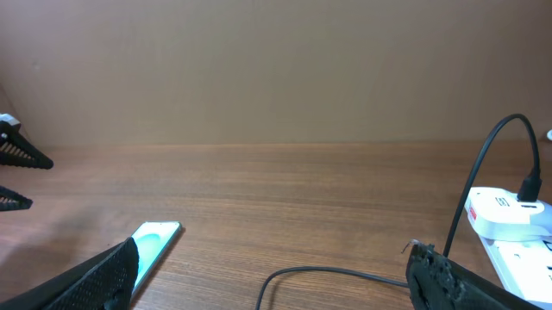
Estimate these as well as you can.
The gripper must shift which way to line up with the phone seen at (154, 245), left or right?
For the phone seen at (154, 245), it's left.

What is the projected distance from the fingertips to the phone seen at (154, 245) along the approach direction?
Something like 0.22 m.

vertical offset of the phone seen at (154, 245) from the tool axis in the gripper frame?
The gripper should go 0.20 m down.

